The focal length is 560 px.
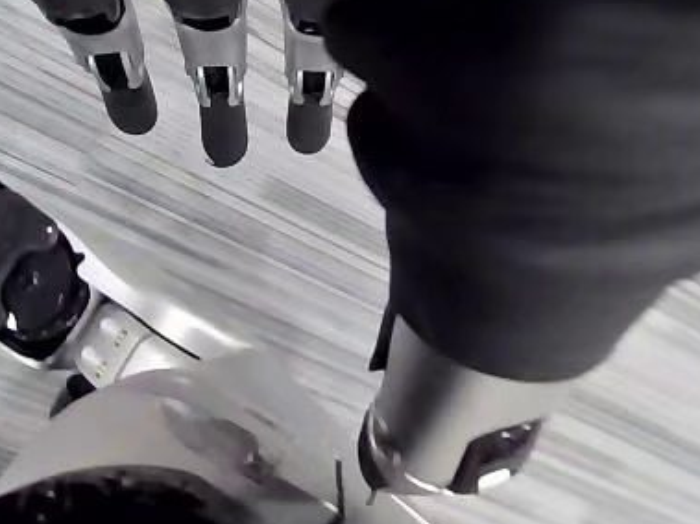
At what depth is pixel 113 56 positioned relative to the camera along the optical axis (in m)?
0.15

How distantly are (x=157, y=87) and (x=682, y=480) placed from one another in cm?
83.4

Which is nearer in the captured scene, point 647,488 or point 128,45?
point 128,45

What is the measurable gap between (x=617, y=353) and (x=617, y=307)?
759 millimetres

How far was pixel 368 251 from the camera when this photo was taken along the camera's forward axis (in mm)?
645

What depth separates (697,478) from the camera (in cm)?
82.8

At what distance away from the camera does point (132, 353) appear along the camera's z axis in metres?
0.33

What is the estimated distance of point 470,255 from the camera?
0.07 metres

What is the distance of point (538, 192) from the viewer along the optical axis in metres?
0.06

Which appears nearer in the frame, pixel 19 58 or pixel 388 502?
pixel 388 502

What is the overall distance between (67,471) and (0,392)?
0.47 m

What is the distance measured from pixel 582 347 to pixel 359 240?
1.800 feet

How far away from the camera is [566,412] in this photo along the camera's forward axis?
0.75 m

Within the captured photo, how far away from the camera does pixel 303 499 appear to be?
0.509 feet

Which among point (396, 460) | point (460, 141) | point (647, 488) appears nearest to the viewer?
point (460, 141)

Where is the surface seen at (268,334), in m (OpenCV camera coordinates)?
(-0.090, 0.080, 0.607)

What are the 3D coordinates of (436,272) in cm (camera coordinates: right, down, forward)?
(1.2, 0.1, 7.9)

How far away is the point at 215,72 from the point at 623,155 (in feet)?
0.47

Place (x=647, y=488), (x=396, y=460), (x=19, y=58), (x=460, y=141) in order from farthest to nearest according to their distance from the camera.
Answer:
(x=647, y=488) > (x=19, y=58) > (x=396, y=460) > (x=460, y=141)

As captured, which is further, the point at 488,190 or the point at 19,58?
the point at 19,58

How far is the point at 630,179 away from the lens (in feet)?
0.21

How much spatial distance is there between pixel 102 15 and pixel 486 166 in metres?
0.11

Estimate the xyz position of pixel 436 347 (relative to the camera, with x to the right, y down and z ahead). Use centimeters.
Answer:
(1.4, 1.4, 9.6)
